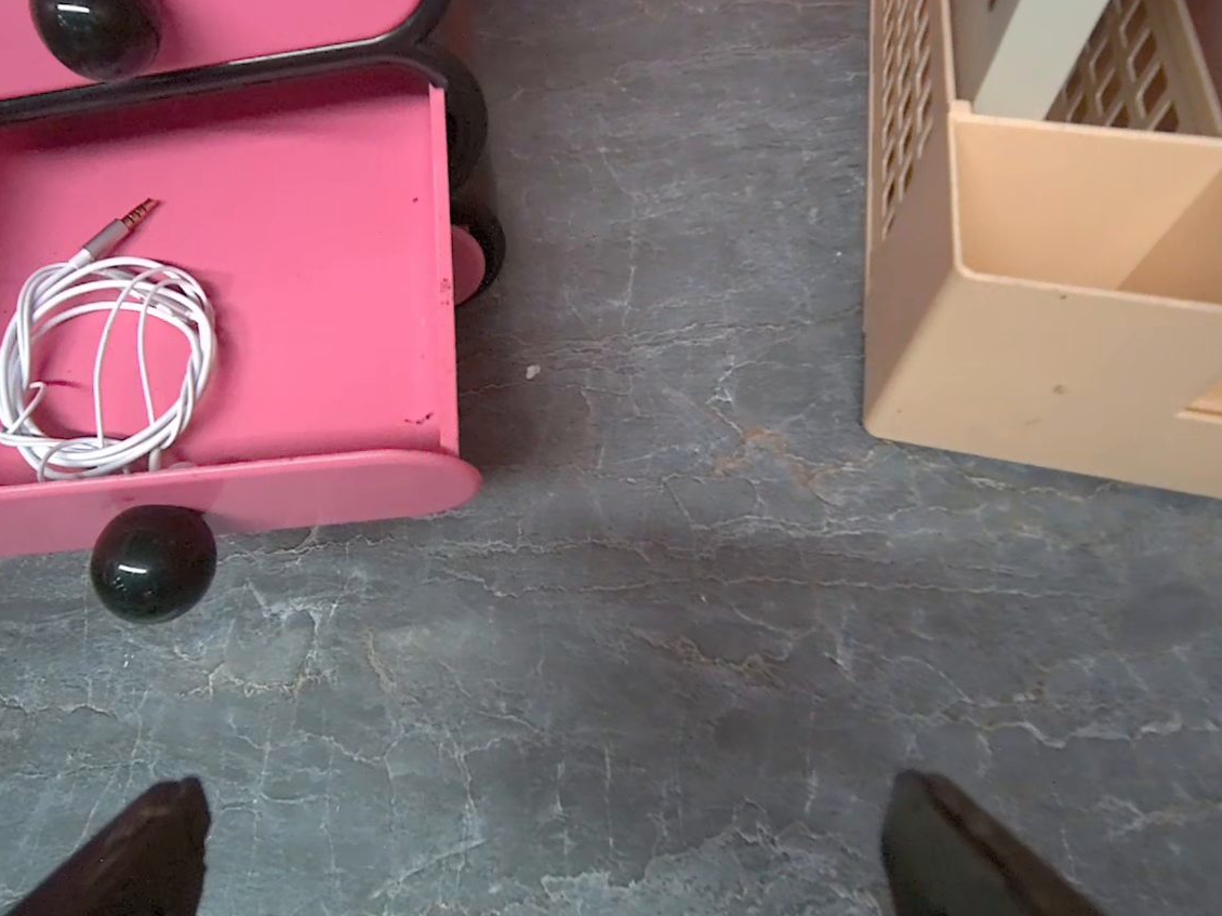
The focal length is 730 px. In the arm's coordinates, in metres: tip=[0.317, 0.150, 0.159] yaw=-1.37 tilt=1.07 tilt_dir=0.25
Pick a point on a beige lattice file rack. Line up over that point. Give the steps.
Beige lattice file rack: at (1081, 333)
Going straight down, the gripper lands at: (581, 889)
Offset right in the image ≈ 0.152 m
Offset up in the image ≈ 0.124 m
Image right, in the arm's axes = (cos(yaw), sin(yaw)) = (cos(-1.37), sin(-1.37)) = (0.199, -0.980)
Image up, in the arm's axes = (-sin(yaw), cos(yaw)) = (0.980, 0.199)
Move = offset right · image right + offset up · image up = 0.152 · (0.199, -0.980) + 0.124 · (0.980, 0.199) = (0.152, -0.124) m
Target = tip + move = (0.317, 0.150) + (0.152, -0.124) = (0.469, 0.026) m
Distance to move = √(0.152² + (-0.124)²) = 0.196 m
Already lined up (within 0.02 m)? 0.196 ≥ 0.02, so no
